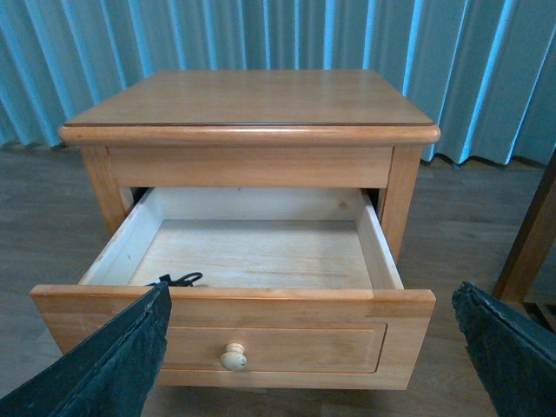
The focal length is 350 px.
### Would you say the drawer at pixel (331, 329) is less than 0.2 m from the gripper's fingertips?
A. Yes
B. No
B.

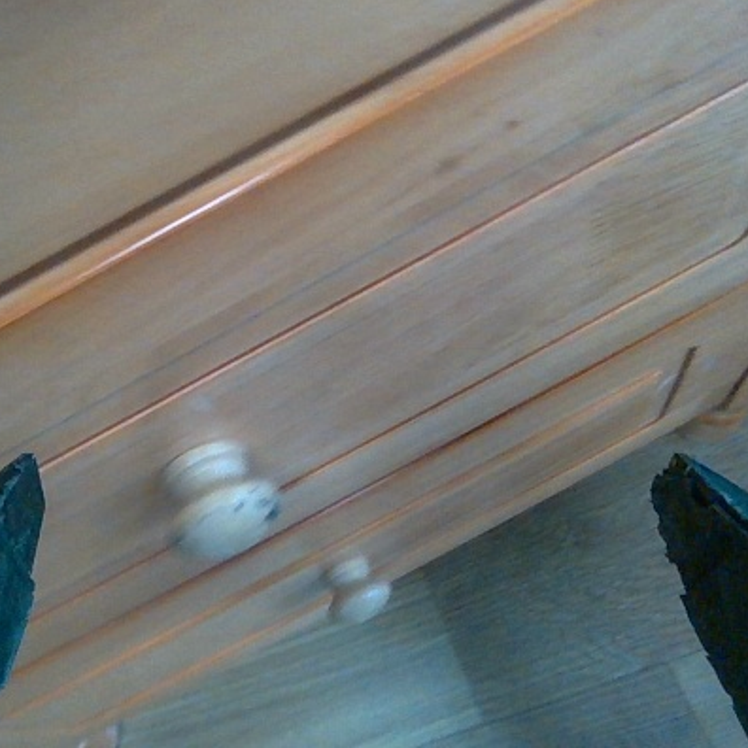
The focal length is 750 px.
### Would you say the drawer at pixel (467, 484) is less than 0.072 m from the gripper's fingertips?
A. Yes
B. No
B.

